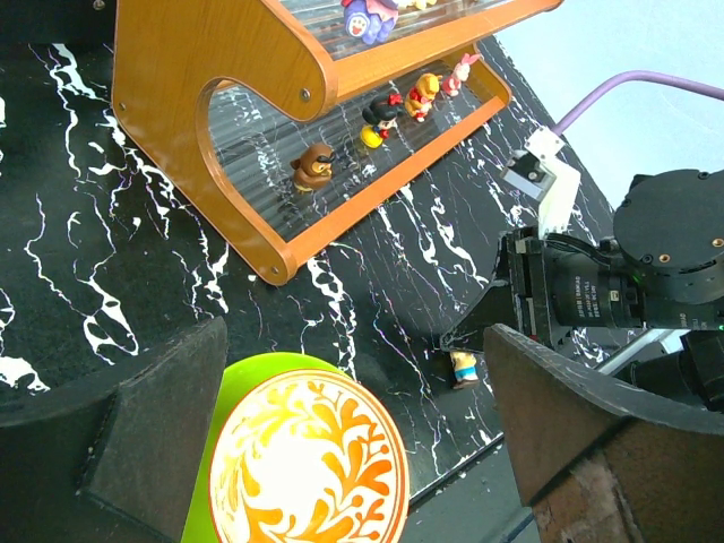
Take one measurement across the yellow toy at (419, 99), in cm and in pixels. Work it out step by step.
Actual size: about 4.8 cm
Edges: (412, 115), (432, 74)
Apparent size = sqrt((432 - 412)^2 + (115 - 74)^2) = 46 px
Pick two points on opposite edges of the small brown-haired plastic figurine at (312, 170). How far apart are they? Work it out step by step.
Actual size: about 3.5 cm
Edges: (312, 145), (312, 190)
Apparent size = 190 - 145 = 45 px
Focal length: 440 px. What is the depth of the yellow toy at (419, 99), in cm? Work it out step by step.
Depth = focal length * actual size / apparent size = 440 * 4.8 / 46 = 45.9 cm
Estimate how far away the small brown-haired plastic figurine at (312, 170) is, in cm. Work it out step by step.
Depth = focal length * actual size / apparent size = 440 * 3.5 / 45 = 34.2 cm
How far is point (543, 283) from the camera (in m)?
0.30
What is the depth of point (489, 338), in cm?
14.7
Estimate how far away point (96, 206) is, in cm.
30.4
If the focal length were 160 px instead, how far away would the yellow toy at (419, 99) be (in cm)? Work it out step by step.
Depth = focal length * actual size / apparent size = 160 * 4.8 / 46 = 16.7 cm
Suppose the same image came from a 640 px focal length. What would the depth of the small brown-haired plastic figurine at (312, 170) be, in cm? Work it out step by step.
Depth = focal length * actual size / apparent size = 640 * 3.5 / 45 = 49.8 cm
